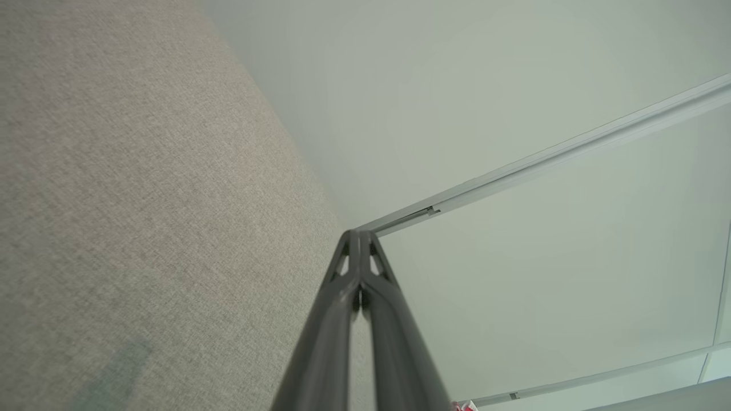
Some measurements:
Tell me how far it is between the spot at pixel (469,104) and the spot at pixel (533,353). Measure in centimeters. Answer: About 100.8 centimeters apart.
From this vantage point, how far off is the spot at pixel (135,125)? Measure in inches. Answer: Roughly 7.1 inches from the viewpoint.
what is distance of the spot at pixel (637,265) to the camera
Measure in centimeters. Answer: It's roughly 85.9 centimeters from the lens.
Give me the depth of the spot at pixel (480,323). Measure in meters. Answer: Somewhere near 1.020 meters.
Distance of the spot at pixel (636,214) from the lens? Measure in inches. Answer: About 30.4 inches from the camera.
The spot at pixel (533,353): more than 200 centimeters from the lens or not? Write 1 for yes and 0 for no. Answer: 0
